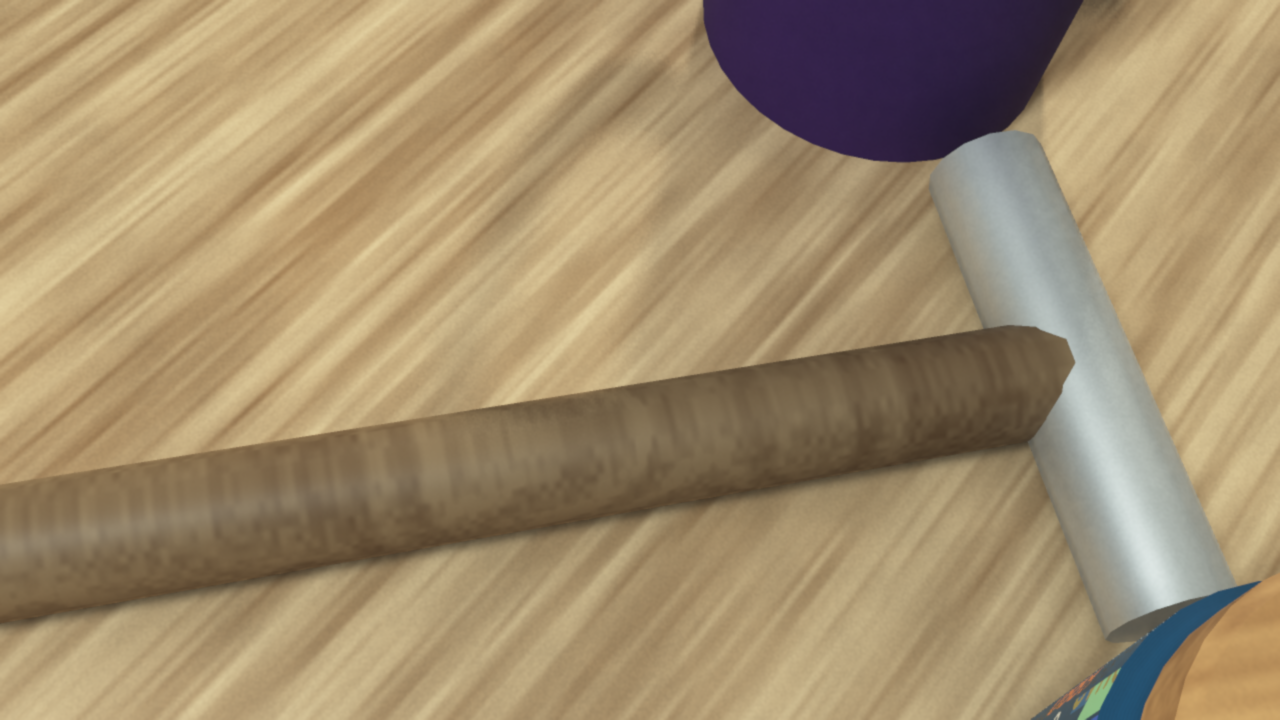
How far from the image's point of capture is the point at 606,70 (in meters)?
0.344

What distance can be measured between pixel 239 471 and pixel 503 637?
0.060 m

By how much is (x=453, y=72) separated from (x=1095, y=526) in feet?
0.589

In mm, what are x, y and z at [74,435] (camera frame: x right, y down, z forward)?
(-114, 15, 284)

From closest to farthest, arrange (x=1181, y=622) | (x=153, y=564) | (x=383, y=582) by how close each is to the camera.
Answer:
(x=1181, y=622) → (x=153, y=564) → (x=383, y=582)

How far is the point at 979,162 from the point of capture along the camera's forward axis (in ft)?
1.020

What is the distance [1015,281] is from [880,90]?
0.178ft

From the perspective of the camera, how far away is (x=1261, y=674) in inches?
6.29

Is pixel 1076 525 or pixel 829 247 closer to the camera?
pixel 1076 525

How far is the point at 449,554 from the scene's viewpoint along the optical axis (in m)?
0.280

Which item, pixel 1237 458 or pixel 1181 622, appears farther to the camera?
pixel 1237 458

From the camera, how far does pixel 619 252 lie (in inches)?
12.54

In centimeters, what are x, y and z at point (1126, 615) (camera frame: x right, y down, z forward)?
(9.3, 4.9, 26.9)

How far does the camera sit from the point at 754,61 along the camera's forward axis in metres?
0.332

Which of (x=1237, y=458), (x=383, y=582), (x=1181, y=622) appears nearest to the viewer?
(x=1181, y=622)

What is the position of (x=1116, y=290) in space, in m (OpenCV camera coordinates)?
(0.111, -0.016, 0.328)

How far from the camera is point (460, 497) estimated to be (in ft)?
0.859

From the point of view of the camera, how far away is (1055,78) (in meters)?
0.358

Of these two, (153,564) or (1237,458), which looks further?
(1237,458)

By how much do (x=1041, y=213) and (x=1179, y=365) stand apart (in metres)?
0.052

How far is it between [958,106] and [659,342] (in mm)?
89

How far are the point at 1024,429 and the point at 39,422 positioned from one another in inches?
7.89

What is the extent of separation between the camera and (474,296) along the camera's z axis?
0.309m
